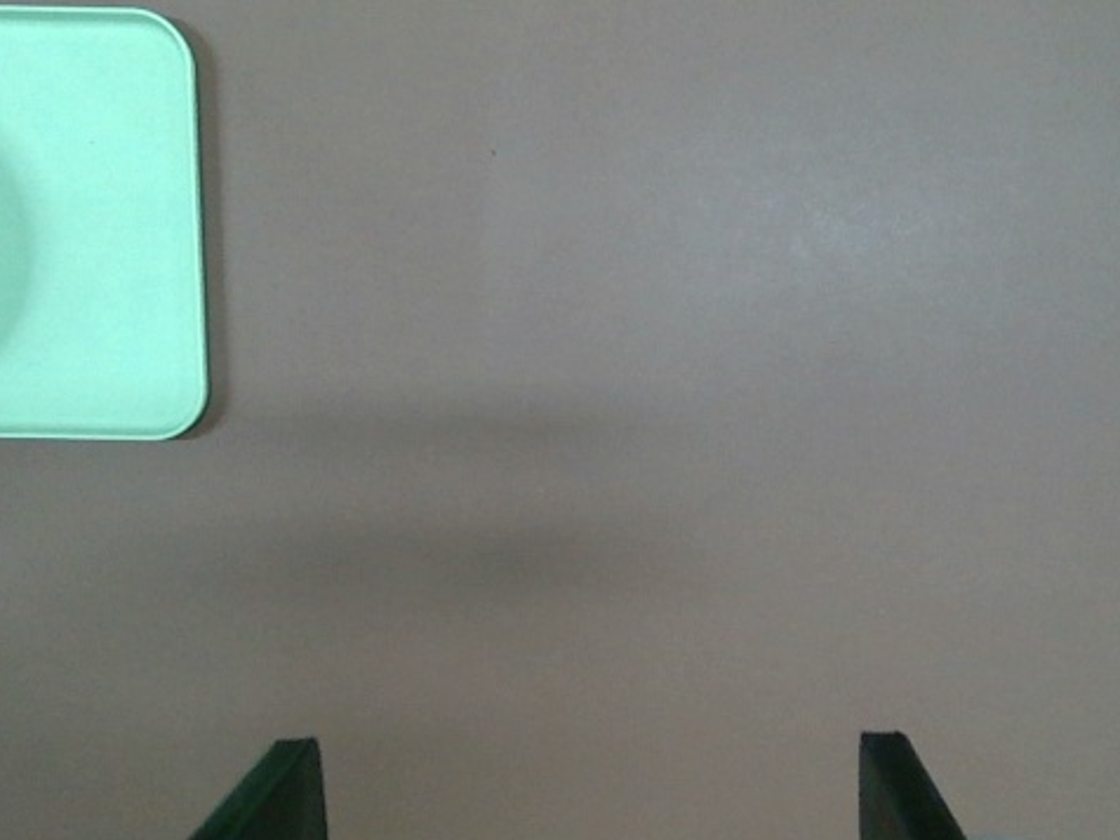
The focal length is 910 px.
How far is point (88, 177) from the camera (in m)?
0.566
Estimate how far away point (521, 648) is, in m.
0.602
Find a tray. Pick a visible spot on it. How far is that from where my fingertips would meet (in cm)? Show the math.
Where the fingertips would meet: pixel (593, 749), depth ≈ 16.4 cm
Tray: pixel (48, 118), depth ≈ 56.2 cm
Forward = object depth - fingertip depth = 56.2 - 16.4 = 39.8 cm
Right of the fingertips ≈ -36.6 cm
Down from the fingertips ≈ -24.6 cm
Straight-line distance = √(forward² + right² + down²) = √(39.8² + (-36.6)² + (-24.6)²) = 59.4 cm
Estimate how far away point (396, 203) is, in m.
0.568
